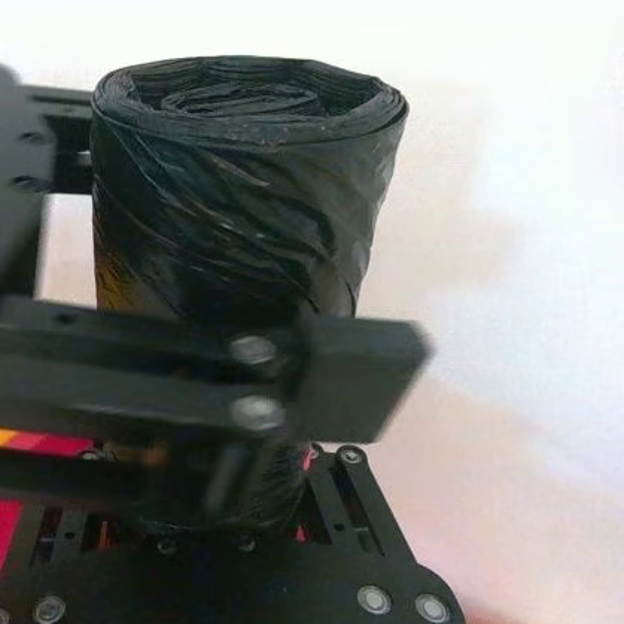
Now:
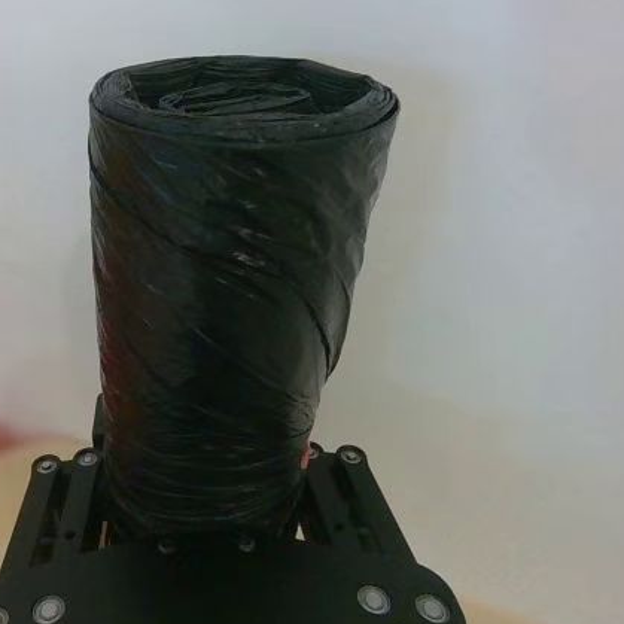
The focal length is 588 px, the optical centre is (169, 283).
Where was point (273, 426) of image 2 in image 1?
on the gripper
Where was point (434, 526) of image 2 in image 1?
out of view
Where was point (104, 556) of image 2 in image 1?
on the gripper
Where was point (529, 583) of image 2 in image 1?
out of view
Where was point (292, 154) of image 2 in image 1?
on the gripper
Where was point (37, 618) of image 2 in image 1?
on the gripper
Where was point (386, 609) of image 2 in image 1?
on the gripper
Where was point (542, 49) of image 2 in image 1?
out of view
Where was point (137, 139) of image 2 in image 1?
on the gripper
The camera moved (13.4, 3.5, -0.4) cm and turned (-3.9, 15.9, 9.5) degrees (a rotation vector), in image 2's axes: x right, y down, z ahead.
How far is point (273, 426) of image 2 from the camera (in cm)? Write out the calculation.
In image 1: it moves with the camera, so can't triangulate
Depth ≈ 10.8 cm
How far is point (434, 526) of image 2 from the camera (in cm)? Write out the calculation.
In image 1: out of view, so can't triangulate
Depth ≈ 22.4 cm
